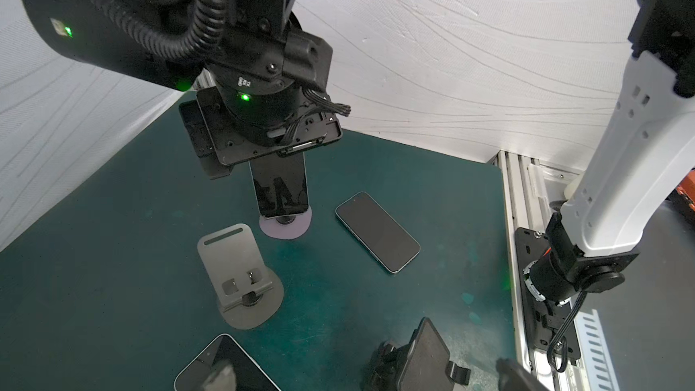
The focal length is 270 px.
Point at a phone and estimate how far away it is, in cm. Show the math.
Pixel: (363, 216)
Edges: (346, 200), (408, 262)
Apparent span = √((408 − 346)² + (262 − 200)²) = 88 px
Physical span ≈ 14.7 cm
Distance = focal length × physical span / apparent span = 270 × 14.7 / 88 = 45.1 cm
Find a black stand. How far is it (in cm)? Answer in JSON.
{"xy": [414, 382], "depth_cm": 24.0}
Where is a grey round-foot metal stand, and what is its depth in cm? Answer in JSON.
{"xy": [243, 317], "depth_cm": 35.6}
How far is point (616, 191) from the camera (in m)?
0.246
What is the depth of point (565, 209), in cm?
32.0
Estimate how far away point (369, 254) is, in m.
0.431
